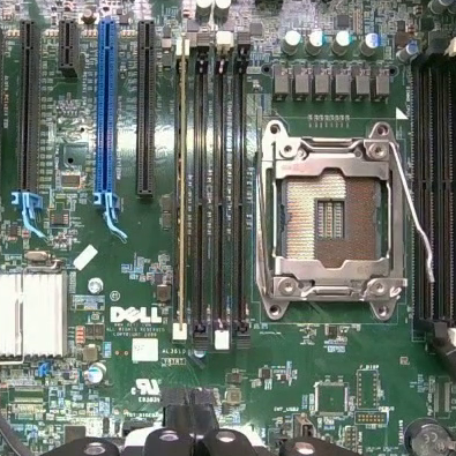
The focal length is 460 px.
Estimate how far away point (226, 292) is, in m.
0.233
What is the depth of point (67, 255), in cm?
23.8
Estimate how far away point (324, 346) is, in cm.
23.5
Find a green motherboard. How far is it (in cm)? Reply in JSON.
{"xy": [335, 371], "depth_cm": 23.4}
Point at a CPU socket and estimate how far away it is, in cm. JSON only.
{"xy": [330, 192], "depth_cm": 23.4}
